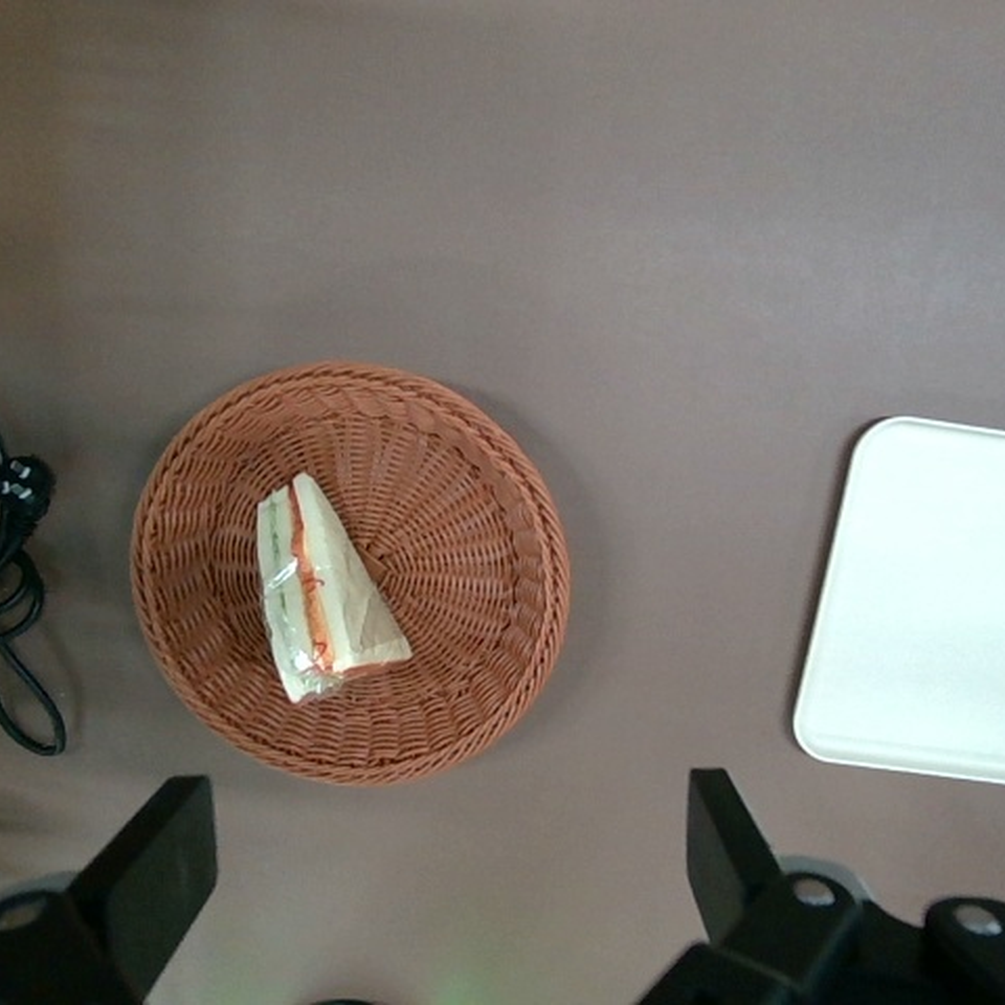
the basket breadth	29.0 centimetres
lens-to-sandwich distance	49.6 centimetres
